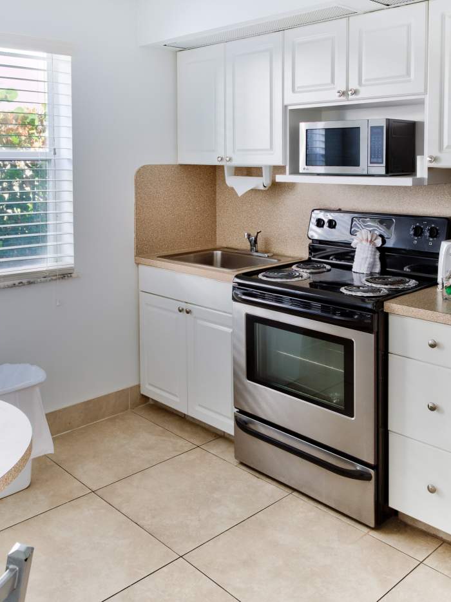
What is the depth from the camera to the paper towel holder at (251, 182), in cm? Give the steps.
Edges: (225, 181), (272, 181)
True size parallel to the image plane: about 25.8 cm
Size in pixels = 272 - 225 = 47 px
Focal length: about 670 px
Distance = focal length * true size / size in pixels = 670 * 25.8 / 47 = 367.8 cm
